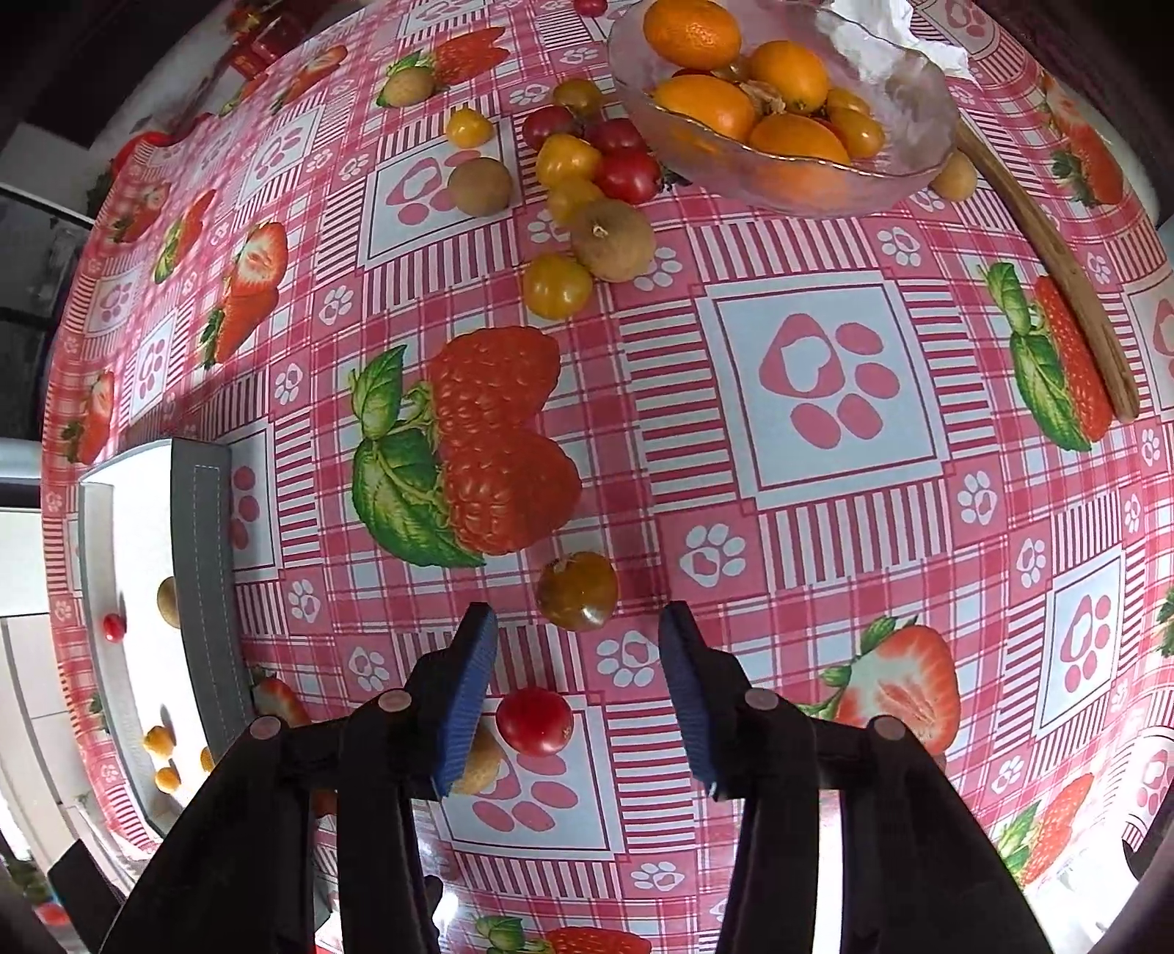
Q1. For my lab report, what is the width of the brownish-green tomato seen at <578, 591>? Measure in millimeters. Tell me briefly.
A1. It measures about 22 mm.

Q2. I need the actual distance from the brownish-green tomato seen at <578, 591> to the red cherry tomato seen at <534, 721>, not the on-screen one. Measure in millimeters. Tell me briefly.
A2. Straight line: 42 mm.

Q3. How far does the brownish-green tomato seen at <578, 591> lie from the point of view of this shot? Measure in millimeters. Tell me briefly.
A3. 116 mm from the camera.

